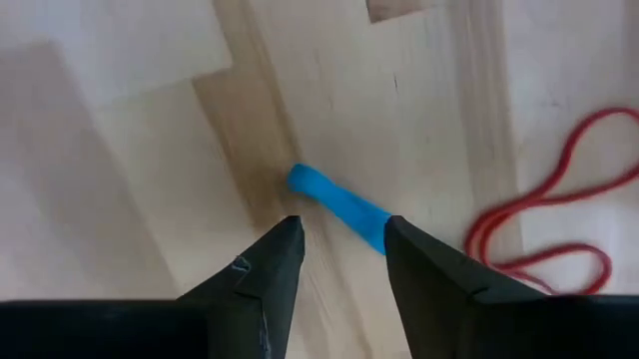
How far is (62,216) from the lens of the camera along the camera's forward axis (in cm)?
10.4

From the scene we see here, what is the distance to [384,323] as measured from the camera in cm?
13.5

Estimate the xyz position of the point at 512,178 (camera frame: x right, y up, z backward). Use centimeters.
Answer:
(7.5, 0.0, -12.4)

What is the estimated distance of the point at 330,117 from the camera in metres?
0.108

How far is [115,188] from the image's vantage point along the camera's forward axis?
10.4 cm

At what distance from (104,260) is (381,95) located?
0.110m

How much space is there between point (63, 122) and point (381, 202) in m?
0.105

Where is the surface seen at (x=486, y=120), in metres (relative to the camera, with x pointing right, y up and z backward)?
(0.060, 0.020, -0.116)

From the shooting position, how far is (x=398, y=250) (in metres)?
0.091

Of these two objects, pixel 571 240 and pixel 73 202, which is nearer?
pixel 73 202

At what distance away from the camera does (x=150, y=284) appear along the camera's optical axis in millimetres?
115

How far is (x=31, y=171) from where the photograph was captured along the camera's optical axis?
99 mm

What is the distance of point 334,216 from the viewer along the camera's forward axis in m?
0.118

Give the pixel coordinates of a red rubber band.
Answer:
(541, 202)

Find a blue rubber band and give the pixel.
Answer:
(339, 205)

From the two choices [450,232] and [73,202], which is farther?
[450,232]

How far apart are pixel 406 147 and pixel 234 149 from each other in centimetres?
5.9

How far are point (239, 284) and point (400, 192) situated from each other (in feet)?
0.244

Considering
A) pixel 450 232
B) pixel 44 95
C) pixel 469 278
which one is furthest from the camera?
pixel 450 232
